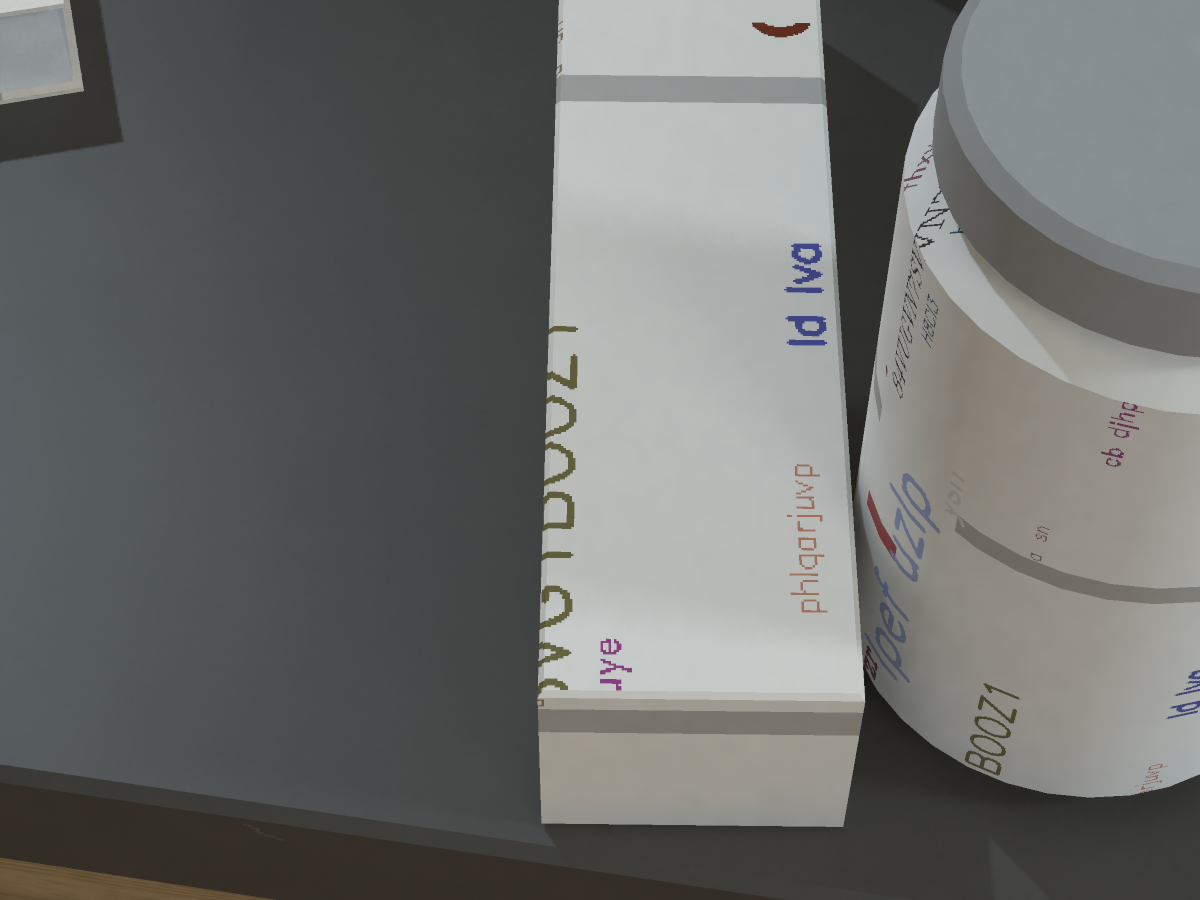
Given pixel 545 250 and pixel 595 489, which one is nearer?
pixel 595 489

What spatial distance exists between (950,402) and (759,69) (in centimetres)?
11.5

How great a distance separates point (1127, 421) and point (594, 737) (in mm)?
93

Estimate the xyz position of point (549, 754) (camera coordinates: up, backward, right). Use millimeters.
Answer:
(-43, -343, -7)

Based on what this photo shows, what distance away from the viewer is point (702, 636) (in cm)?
33.6

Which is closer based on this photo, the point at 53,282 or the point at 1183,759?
the point at 1183,759

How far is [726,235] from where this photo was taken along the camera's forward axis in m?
0.382

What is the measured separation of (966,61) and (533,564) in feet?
0.426

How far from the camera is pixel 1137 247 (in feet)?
0.895

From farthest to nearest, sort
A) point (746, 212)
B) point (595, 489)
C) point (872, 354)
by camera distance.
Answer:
point (872, 354) → point (746, 212) → point (595, 489)

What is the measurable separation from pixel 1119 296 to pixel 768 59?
0.142 m

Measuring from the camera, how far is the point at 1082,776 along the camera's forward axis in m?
0.352

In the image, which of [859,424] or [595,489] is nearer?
[595,489]

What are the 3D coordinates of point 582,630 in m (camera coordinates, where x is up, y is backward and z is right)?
(-0.025, -0.337, -0.002)

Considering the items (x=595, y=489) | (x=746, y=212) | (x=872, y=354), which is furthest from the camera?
(x=872, y=354)

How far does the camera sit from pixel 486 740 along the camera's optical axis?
36.9 centimetres

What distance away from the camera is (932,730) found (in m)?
0.359

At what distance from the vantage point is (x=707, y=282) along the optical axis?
0.376 metres

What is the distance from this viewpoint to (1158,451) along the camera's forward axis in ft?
0.952

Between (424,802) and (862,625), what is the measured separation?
7.1 cm

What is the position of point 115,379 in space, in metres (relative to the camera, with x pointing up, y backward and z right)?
(0.012, -0.412, -0.083)

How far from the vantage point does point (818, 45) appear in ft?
1.338
